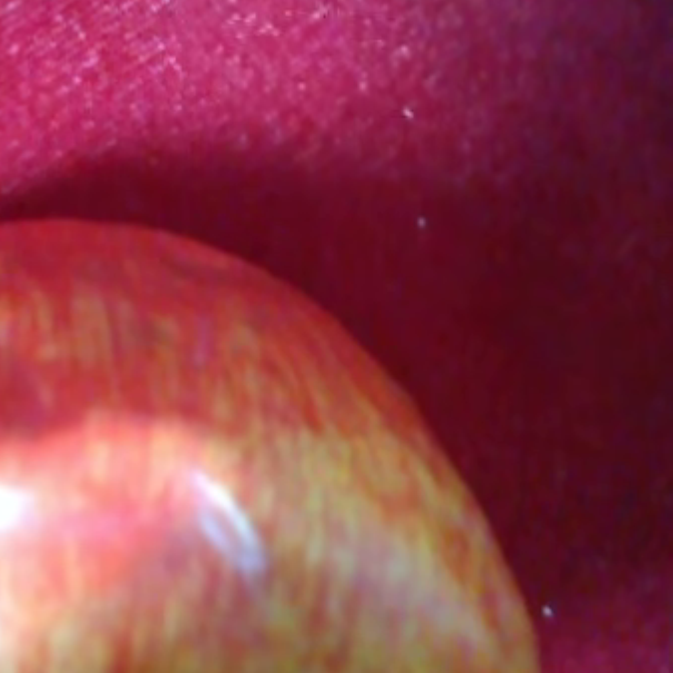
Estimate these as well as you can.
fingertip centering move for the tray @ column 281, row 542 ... Can't see any tray.
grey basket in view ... 0.
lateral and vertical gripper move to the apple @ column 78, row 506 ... Left 0.9 cm, then up 3.6 cm.
